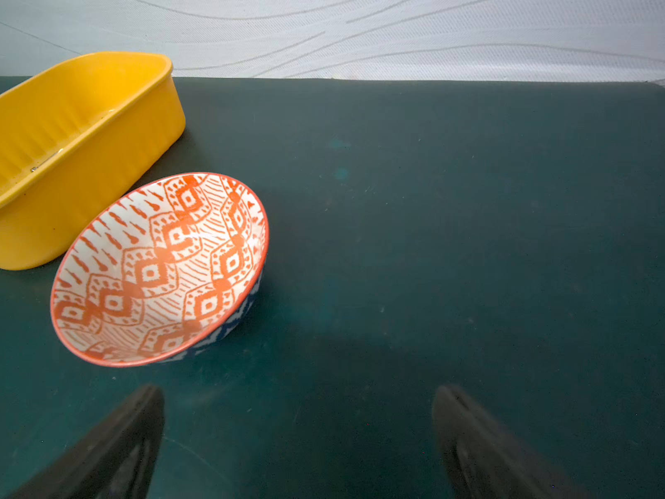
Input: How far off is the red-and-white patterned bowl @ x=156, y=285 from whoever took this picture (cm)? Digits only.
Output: 19.2
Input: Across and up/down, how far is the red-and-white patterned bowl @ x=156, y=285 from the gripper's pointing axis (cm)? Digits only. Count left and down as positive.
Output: 9.4, 2.1
